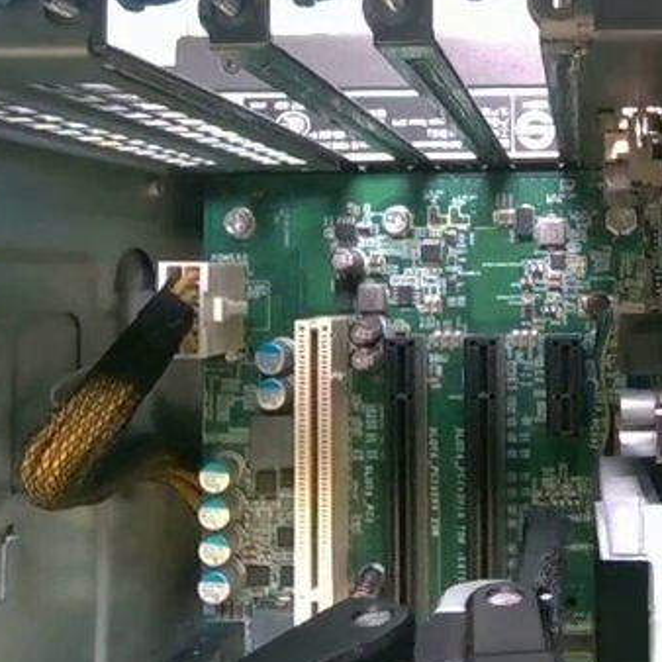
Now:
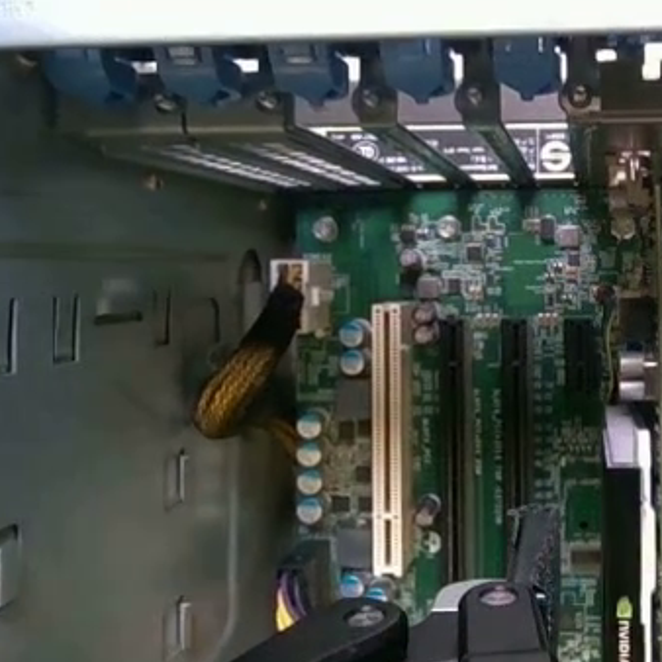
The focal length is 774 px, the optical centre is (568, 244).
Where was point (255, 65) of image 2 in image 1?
out of view
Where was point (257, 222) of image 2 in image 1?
[143, 212]
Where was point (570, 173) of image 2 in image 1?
[554, 151]
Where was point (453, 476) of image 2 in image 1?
[401, 541]
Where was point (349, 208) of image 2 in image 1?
[271, 196]
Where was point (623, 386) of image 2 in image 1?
[627, 436]
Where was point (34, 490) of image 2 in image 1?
out of view
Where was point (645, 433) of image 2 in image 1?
[657, 509]
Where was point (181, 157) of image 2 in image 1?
out of view
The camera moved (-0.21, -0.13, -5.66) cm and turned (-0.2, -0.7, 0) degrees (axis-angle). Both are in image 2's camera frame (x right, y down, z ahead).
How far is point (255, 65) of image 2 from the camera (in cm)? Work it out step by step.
Match in image 1: out of view, so can't triangulate
Depth by eye ≈ 15.0 cm
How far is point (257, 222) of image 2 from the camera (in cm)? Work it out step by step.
Match in image 1: (143, 212)
Lens distortion: small
Without the rotation = (143, 212) rotated by (0.2, 0.7, 0) degrees = (155, 210)
Parallax in x = 155 - 257 = -102 px
Pixels from centre = 155 - 568 = -413 px
Depth = (focal length * move right - pixels from centre * move ahead) / parallax = (774 * (-0.21) - (-413) * (-5.66)) / (-102) = (-162.54 - 2337.58) / (-102) = -2500.12 / (-102) = 24.5 cm
